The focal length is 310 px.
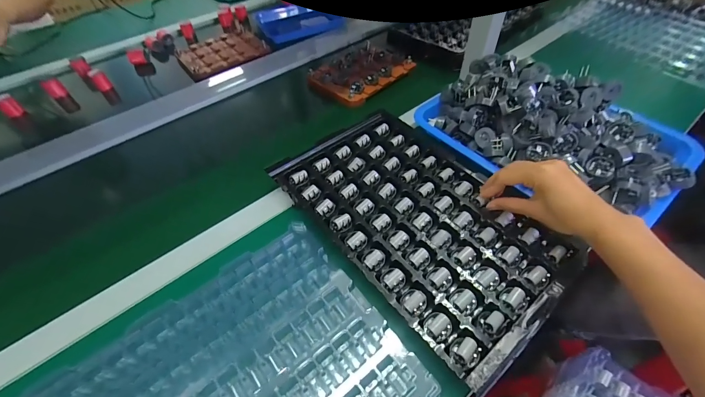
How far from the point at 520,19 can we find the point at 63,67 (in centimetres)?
107.2

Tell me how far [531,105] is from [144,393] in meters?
0.541

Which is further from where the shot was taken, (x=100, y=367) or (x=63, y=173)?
(x=63, y=173)

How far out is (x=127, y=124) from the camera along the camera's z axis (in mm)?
641

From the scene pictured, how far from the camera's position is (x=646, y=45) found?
640mm

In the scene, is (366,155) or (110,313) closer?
(110,313)

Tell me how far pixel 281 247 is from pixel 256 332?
0.322 feet

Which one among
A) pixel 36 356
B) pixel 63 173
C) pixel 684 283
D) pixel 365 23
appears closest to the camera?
pixel 684 283

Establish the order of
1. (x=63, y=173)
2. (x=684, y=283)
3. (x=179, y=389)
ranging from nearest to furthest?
(x=684, y=283)
(x=179, y=389)
(x=63, y=173)

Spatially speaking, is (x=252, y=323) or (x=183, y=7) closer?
(x=252, y=323)

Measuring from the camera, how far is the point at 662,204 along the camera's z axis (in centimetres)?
37.0

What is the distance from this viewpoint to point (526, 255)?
1.131 feet

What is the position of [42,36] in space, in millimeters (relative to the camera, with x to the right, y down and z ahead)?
(-843, -440, 843)

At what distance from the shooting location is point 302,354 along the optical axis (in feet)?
0.975

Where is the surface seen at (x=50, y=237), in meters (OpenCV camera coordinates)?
(-0.554, 0.072, 0.569)

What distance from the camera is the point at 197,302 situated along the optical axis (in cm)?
33.3

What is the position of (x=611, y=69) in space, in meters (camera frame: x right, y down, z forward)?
(0.521, -0.258, 0.622)

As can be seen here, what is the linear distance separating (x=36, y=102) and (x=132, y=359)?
937 mm

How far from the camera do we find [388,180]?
421mm

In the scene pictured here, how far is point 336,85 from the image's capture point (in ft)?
2.015

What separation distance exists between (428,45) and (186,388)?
0.714 m

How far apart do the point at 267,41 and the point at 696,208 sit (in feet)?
3.306

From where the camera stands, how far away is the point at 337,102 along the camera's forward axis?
1.991 ft
